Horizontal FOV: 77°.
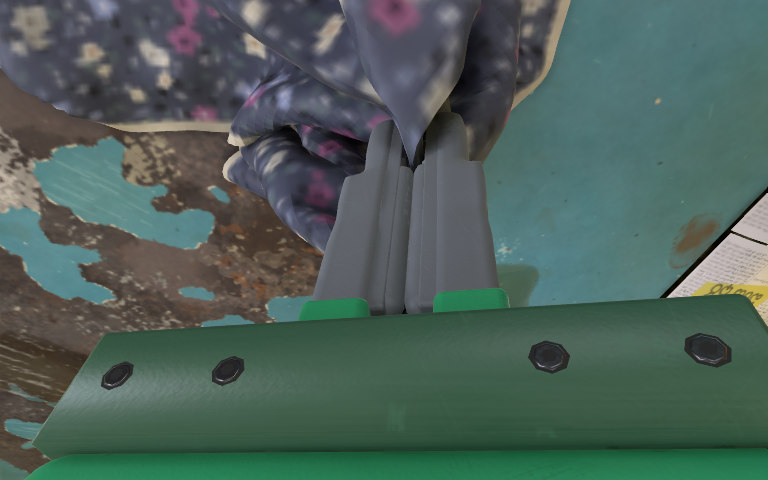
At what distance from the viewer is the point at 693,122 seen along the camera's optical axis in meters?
0.295

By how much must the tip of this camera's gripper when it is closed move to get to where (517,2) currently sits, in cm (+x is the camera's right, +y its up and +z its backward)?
(3.6, 5.9, -2.3)

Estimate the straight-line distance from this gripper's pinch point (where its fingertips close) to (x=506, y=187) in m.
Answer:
0.180

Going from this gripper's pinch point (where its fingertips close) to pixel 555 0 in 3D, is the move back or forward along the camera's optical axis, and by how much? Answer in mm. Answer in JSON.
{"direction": "forward", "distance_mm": 94}

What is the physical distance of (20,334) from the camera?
14.84 inches

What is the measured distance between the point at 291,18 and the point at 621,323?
14.0cm

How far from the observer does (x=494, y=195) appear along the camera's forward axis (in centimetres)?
32.1

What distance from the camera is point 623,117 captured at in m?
0.291

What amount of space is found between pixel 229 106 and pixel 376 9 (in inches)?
6.87

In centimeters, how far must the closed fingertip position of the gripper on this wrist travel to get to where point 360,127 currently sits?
5.7

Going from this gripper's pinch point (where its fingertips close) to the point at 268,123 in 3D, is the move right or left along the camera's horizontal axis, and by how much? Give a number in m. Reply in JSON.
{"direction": "left", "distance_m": 0.065}

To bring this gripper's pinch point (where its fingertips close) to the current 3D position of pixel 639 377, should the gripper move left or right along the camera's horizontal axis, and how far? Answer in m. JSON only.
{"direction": "right", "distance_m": 0.017}

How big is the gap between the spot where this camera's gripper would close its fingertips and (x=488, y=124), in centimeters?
3.1

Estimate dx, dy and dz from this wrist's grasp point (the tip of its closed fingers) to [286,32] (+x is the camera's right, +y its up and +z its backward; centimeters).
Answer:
(-4.3, 4.0, -0.3)

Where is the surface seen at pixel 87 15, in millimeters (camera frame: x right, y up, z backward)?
(-145, 110, -237)

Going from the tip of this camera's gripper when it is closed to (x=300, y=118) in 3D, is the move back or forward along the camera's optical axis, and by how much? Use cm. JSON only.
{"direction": "forward", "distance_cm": 6.0}

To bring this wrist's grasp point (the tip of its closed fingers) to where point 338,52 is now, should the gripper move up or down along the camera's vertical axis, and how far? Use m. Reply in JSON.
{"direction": "up", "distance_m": 0.031}

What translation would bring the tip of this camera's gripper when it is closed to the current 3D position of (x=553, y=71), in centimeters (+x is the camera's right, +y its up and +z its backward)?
(8.2, 6.8, -11.9)

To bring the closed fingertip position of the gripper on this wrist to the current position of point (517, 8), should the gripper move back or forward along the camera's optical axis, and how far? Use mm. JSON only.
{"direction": "forward", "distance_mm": 22}

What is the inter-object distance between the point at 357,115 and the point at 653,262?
284 millimetres
